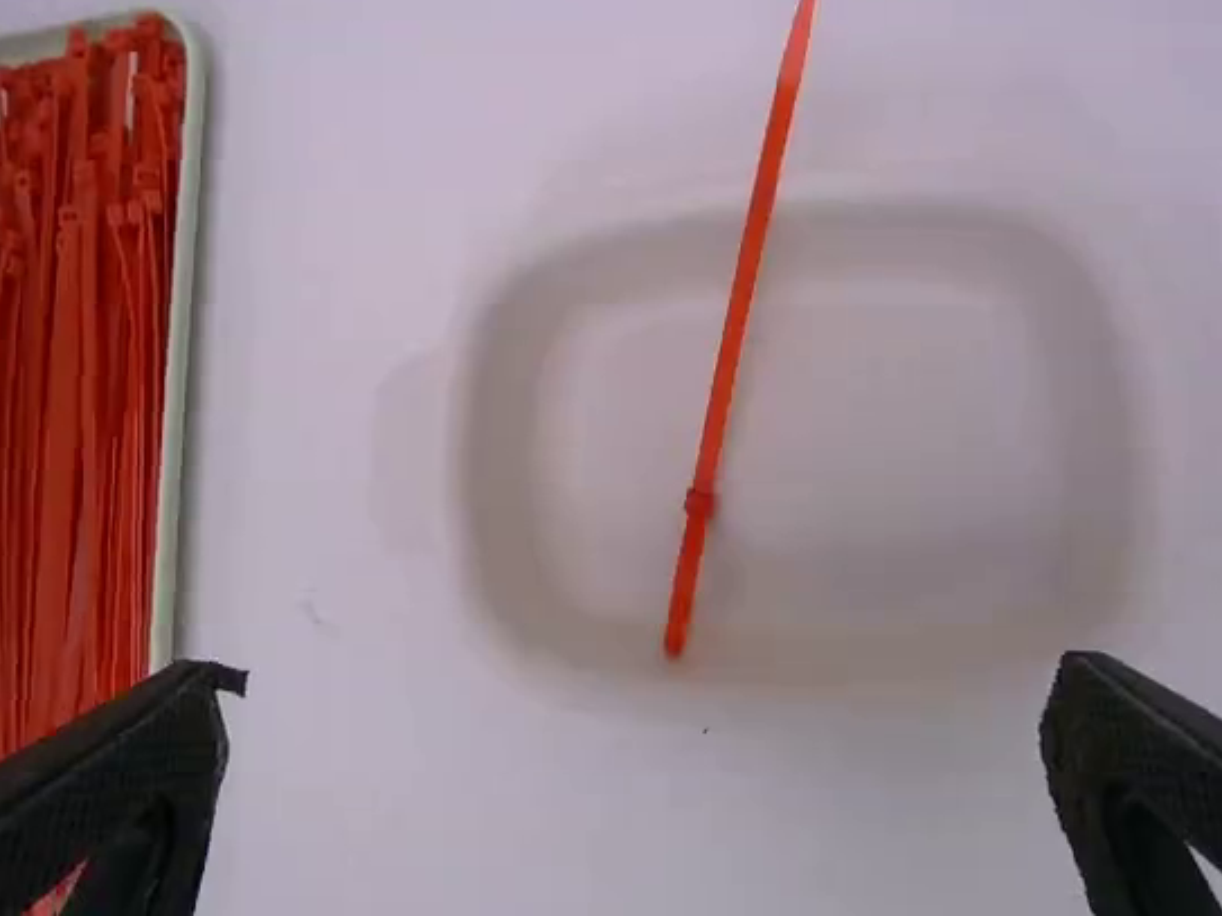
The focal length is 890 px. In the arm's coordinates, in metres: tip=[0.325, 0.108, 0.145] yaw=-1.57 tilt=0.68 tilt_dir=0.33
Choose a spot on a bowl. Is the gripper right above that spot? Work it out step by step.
Bowl: at (926, 446)
Where the gripper would land: (793, 610)
Offset right in the image ~ 0.041 m
Offset up in the image ~ 0.049 m
Image right, in the arm's axes = (cos(yaw), sin(yaw)) = (cos(-1.57), sin(-1.57)) = (0.001, -1.000)
Image up, in the arm's axes = (-sin(yaw), cos(yaw)) = (1.000, 0.001)
Move = offset right * image right + offset up * image up = 0.041 * (0.001, -1.000) + 0.049 * (1.000, 0.001) = (0.049, -0.041) m
Target = tip + move = (0.325, 0.108) + (0.049, -0.041) = (0.374, 0.067) m
Distance to move = sqrt(0.049**2 + (-0.041)**2) = 0.064 m
Lined up (within 0.02 m)? 0.064 >= 0.02, so no
